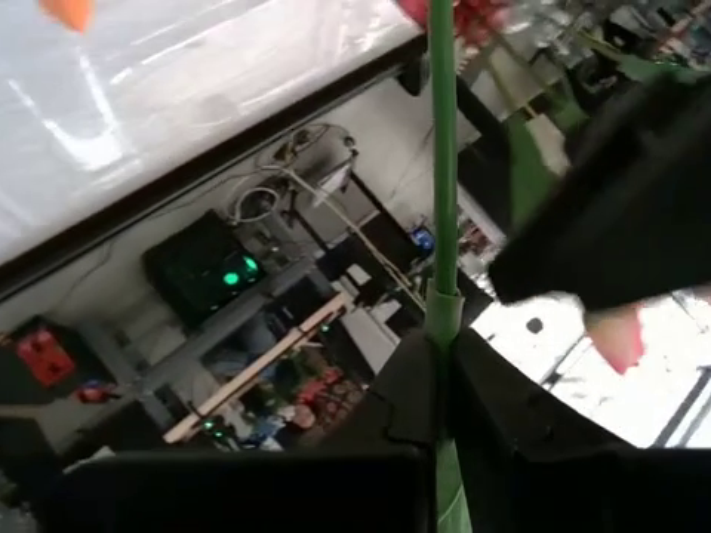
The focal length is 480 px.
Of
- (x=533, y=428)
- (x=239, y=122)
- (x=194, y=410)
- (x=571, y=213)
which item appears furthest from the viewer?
(x=194, y=410)

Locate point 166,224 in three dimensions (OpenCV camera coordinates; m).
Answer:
(-0.936, -0.210, 2.467)

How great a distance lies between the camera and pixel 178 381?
2.81 meters

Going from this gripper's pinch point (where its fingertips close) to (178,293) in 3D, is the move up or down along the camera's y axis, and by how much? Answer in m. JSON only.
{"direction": "down", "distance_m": 0.125}

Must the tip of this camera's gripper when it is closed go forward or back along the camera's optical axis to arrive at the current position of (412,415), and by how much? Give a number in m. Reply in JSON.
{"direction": "back", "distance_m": 0.043}

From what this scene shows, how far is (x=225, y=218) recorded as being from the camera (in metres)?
2.79

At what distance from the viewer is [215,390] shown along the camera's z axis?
2.75 meters

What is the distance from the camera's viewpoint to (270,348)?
276.1cm

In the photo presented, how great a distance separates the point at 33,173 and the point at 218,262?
2.39m

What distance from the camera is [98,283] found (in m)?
2.48

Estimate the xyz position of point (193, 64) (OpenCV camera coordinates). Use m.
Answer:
(-0.112, -0.141, 0.343)

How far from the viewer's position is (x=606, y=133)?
114 mm

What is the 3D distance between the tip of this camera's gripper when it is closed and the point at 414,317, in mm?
2897

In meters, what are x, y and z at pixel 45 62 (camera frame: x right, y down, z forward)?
(-0.164, -0.108, 0.267)

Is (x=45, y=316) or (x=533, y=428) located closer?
(x=533, y=428)

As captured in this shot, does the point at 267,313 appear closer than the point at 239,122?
No

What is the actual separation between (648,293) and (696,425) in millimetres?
3721

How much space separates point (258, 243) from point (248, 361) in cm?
73.0

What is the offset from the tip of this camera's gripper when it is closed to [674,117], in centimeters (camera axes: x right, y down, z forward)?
(5.8, -5.6, 0.2)

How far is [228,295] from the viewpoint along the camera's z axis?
2.64 m

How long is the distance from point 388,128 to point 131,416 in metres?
3.33

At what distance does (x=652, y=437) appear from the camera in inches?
118.43

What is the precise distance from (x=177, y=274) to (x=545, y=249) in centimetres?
267.2

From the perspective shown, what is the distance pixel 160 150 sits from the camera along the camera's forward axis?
0.40 m

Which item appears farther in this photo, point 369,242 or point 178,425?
point 369,242

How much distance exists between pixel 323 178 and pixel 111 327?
1.58 meters

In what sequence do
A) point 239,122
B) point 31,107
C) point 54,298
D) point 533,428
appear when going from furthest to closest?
point 54,298 → point 239,122 → point 31,107 → point 533,428
